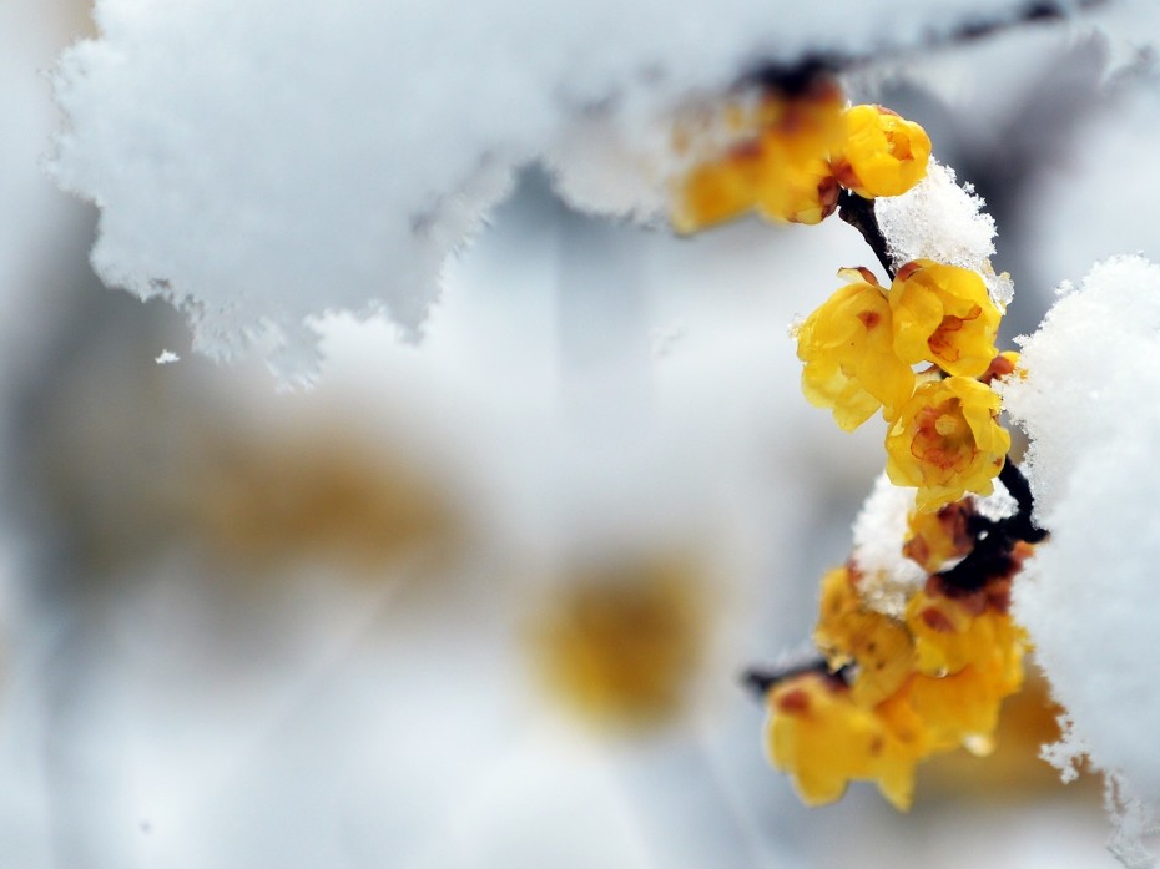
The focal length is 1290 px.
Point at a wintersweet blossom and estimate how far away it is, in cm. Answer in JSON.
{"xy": [853, 354], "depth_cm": 15.6}
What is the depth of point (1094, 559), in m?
0.131
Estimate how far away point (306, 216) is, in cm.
11.9
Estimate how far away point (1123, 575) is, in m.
0.127
